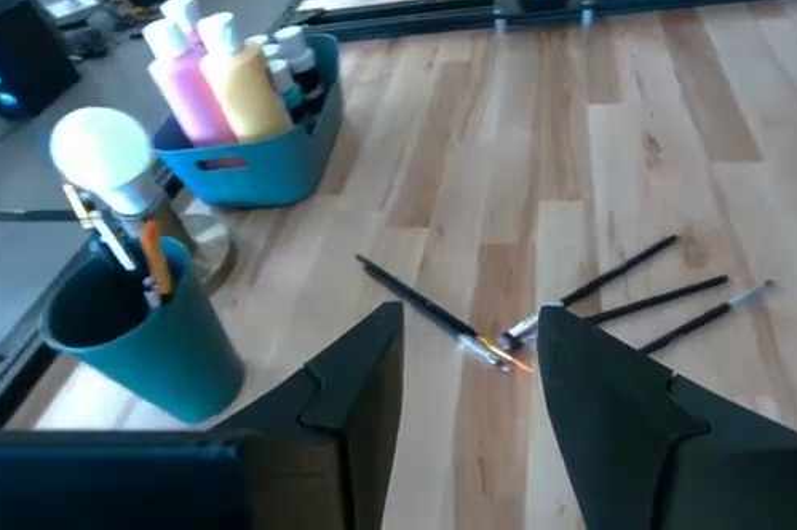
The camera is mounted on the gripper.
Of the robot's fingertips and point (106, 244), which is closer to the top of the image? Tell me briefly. Point (106, 244) is nearer the top of the image than the robot's fingertips.
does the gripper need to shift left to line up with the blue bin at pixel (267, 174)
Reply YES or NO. YES
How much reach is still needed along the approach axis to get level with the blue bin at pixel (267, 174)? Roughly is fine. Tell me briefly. 35 cm or so.
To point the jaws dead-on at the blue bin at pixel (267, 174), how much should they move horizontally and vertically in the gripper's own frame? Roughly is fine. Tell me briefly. Move the gripper 15 cm left and 4 cm down.
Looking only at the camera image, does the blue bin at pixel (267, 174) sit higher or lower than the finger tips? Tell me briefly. The blue bin at pixel (267, 174) is higher in the camera image.
